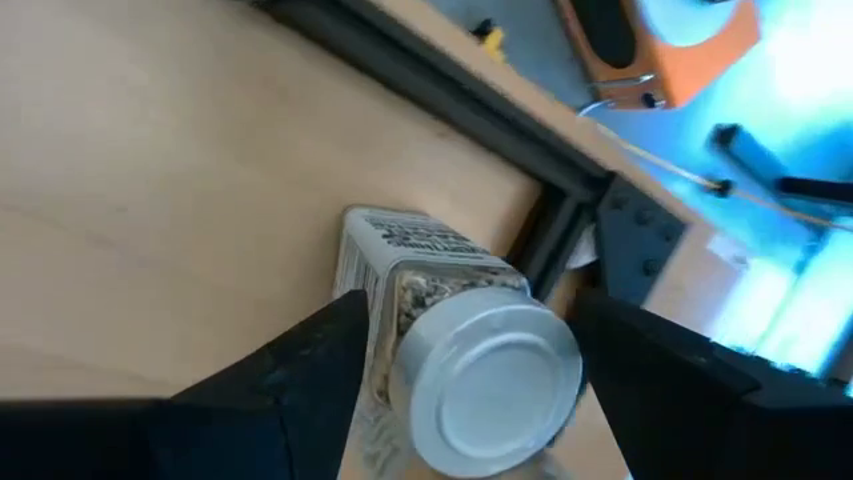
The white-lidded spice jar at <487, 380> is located 2 centimetres from the end effector's fingertips.
